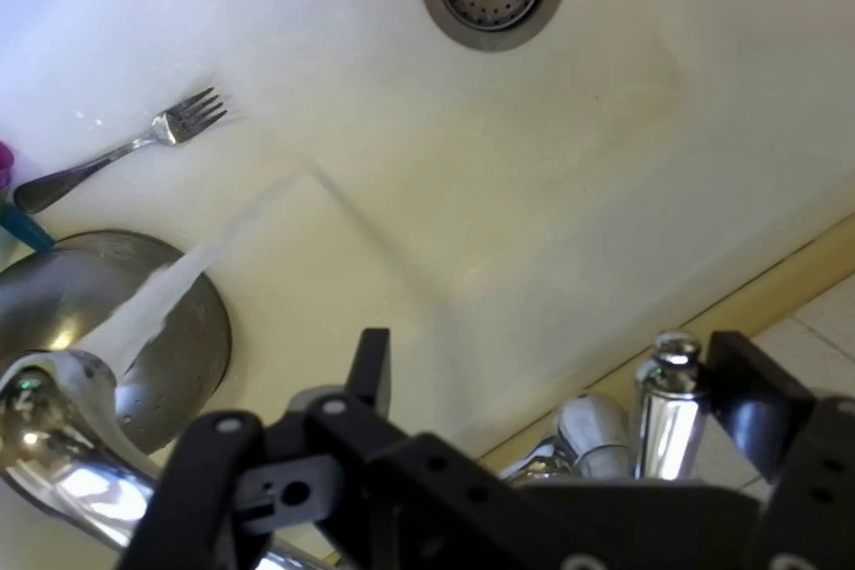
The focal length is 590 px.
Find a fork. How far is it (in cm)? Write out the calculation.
Position in the image: (191, 116)
Edges: (19, 207), (221, 101)
Size in the image = √((221 − 19)² + (207 − 101)²) = 228 px
Physical size ≈ 20.0 cm
Depth = focal length × physical size ÷ size in the image = 590 × 20.0 ÷ 228 = 51.8 cm
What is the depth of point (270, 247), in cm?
51.7
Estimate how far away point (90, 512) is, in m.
0.151
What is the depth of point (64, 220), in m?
0.510
